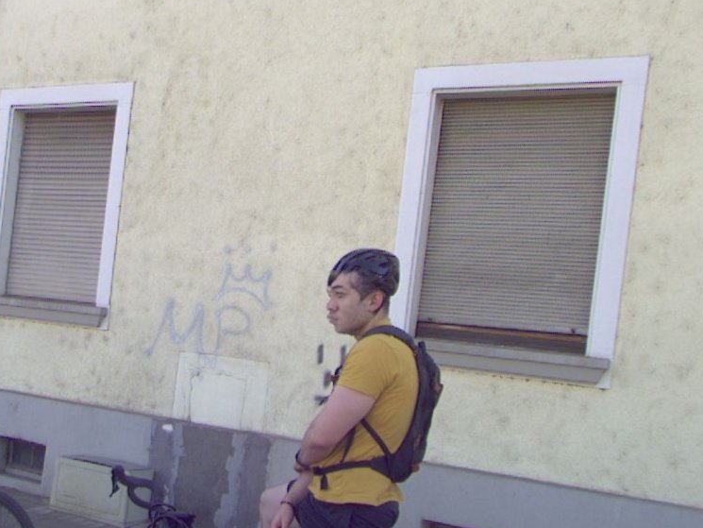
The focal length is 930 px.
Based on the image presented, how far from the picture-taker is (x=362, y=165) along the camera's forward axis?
23.8 feet

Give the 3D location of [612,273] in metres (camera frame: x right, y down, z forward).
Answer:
(1.66, 0.08, 6.58)

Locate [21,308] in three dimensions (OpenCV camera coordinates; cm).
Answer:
(-297, 36, 806)

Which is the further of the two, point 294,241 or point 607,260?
point 294,241

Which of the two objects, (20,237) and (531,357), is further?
(20,237)

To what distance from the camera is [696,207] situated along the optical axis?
21.2ft

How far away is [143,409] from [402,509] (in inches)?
187

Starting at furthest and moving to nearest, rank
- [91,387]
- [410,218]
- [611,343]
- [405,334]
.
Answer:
[91,387] → [410,218] → [611,343] → [405,334]

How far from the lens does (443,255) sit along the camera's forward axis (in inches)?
281

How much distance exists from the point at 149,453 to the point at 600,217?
3795 mm

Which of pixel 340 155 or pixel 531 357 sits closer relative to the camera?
pixel 531 357

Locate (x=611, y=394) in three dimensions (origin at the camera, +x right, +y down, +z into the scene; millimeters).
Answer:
(1649, 829, 6474)

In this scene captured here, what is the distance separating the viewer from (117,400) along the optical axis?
305 inches

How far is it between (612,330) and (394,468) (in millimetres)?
3557

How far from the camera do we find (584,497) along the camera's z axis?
6.37 meters

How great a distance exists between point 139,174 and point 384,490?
17.3 feet

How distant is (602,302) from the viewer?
6.58 m

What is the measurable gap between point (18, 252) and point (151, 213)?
164 centimetres

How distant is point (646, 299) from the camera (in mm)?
6503

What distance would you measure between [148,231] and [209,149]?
85 cm

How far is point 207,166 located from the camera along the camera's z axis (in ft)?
25.4

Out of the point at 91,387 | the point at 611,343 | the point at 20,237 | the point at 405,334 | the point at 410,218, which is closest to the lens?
the point at 405,334

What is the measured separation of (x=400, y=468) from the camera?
331 cm
